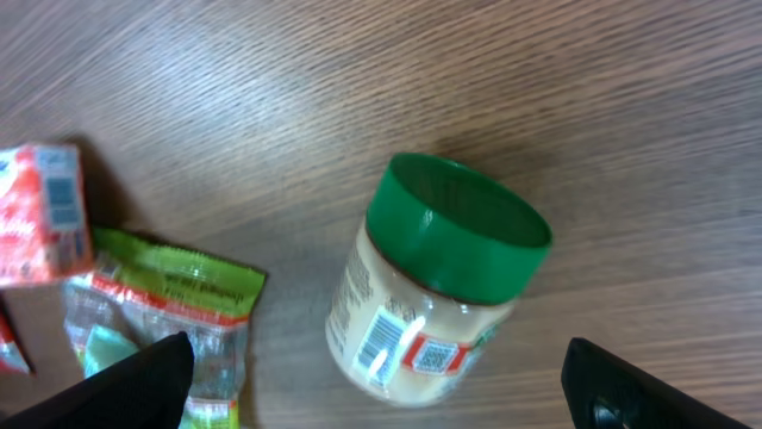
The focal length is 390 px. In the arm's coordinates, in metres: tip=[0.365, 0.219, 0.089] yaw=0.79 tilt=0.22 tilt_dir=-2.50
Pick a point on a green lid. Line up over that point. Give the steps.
Green lid: at (456, 231)
Spot straight below the gripper: (401, 279)
Offset right in the image ≈ 0.017 m
Offset up in the image ≈ 0.020 m
Image right, in the arm's axes = (cos(yaw), sin(yaw)) = (cos(0.79), sin(0.79)) = (0.704, 0.710)
Image up, in the arm's axes = (-sin(yaw), cos(yaw)) = (-0.710, 0.704)
Move = offset right · image right + offset up · image up = 0.017 · (0.704, 0.710) + 0.020 · (-0.710, 0.704) = (-0.002, 0.026) m
Target = tip + move = (0.365, 0.219) + (-0.002, 0.026) = (0.363, 0.245) m
Distance to move = √((-0.002)² + 0.026²) = 0.026 m
Lined up already (within 0.02 m)? 0.026 ≥ 0.02, so no
